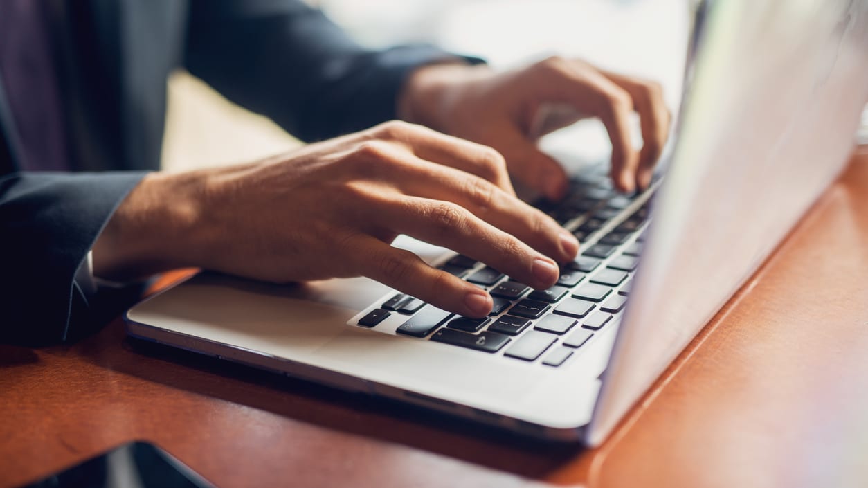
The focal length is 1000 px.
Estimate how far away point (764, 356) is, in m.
0.437
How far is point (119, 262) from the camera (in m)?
0.533
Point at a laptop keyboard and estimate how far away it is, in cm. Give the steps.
Location: (556, 304)
Edge pixels: (355, 324), (646, 226)
Size in the image = √((646 − 355)² + (324 − 226)²) = 307 px
True size ≈ 14.5 cm
Distance from the camera = focal length × true size ÷ size in the image = 1000 × 14.5 ÷ 307 = 47.2 cm
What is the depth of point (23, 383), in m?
0.456
